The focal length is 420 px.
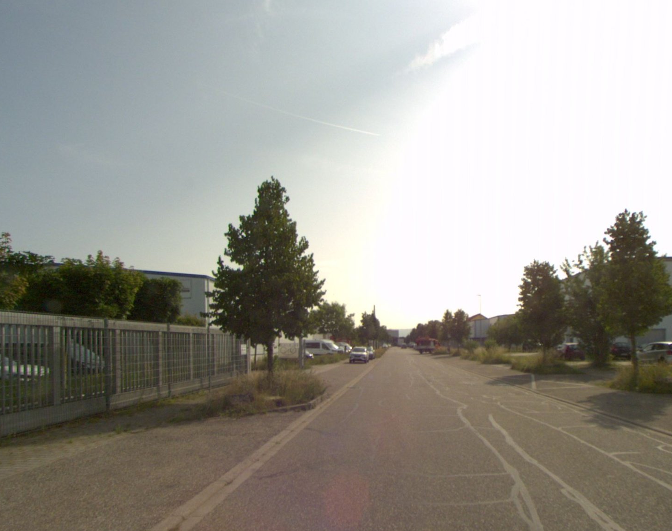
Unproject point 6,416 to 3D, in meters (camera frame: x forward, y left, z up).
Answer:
(7.39, 5.34, -2.53)

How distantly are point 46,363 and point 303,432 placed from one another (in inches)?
190

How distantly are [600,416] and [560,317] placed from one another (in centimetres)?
1360

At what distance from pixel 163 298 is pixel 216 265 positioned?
456 cm

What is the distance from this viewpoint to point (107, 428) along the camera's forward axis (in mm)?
8581

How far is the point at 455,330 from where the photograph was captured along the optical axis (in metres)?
52.3

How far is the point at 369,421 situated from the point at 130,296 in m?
7.59

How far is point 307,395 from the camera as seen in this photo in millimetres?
11095

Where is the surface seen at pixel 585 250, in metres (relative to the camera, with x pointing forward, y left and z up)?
(23.29, -14.54, 0.91)

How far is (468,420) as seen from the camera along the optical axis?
837cm

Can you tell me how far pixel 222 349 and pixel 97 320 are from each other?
530 centimetres

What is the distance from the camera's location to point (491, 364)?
30.6 meters

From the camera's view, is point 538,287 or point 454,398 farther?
point 538,287

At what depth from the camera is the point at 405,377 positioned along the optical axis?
2130 cm

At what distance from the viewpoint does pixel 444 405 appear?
34.8 ft

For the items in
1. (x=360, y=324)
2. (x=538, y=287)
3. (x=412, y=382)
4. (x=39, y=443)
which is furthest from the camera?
(x=360, y=324)

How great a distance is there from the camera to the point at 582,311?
2257 cm

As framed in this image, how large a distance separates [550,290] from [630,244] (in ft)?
29.6

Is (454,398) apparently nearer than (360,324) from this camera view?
Yes

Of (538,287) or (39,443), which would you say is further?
(538,287)

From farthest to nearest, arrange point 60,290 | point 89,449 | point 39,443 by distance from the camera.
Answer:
point 60,290, point 39,443, point 89,449

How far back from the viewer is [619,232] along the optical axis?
13220mm

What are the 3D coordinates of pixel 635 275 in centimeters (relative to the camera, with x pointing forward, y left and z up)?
(1305, -998, -26)
